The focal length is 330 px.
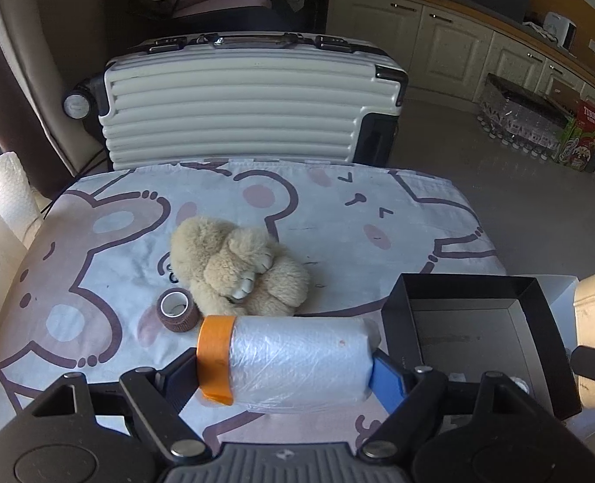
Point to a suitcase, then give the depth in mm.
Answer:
(241, 112), 456 mm

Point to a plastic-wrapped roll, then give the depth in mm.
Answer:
(298, 361), 124 mm

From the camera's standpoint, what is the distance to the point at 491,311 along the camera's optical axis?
35.7 centimetres

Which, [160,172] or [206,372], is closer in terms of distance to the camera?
[206,372]

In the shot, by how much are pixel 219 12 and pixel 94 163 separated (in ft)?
1.237

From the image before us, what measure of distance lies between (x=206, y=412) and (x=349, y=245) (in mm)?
260

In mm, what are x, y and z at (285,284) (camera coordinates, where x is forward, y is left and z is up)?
(304, 12, -41)

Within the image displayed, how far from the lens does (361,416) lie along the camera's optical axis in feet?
0.877

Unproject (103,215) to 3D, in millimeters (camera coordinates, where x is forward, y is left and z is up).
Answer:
(424, 287, 46)

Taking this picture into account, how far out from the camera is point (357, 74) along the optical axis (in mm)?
424

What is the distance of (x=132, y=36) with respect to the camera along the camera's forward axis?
0.549m

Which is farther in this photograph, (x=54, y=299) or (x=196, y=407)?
(x=54, y=299)

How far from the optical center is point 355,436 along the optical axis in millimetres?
254

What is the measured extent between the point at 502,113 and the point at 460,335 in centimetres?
115.0

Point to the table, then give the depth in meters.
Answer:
(329, 204), 0.464 meters

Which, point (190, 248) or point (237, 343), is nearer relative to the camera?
point (237, 343)

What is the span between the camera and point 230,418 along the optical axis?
257 millimetres

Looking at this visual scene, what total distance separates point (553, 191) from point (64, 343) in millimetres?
1477

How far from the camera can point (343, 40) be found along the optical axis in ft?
1.583

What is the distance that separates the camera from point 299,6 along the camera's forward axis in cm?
88.7

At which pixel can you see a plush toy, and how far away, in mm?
(237,265), 292 mm
